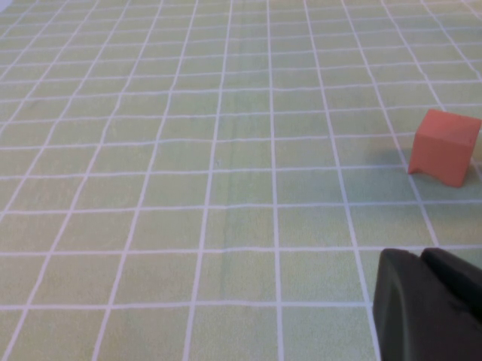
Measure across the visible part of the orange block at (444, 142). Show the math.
Physical span ~ 4.7 cm
Endpoints: (434, 177), (453, 114)
Apparent span = sqrt((453 - 434)**2 + (177 - 114)**2) = 66 px
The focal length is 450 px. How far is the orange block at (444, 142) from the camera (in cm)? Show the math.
Distance = focal length * physical span / apparent span = 450 * 4.7 / 66 = 32.0 cm
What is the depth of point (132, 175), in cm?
36.4
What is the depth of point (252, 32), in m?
0.56
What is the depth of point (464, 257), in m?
0.28
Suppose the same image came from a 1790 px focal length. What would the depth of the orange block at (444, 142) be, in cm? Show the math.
Distance = focal length * physical span / apparent span = 1790 * 4.7 / 66 = 127.5 cm
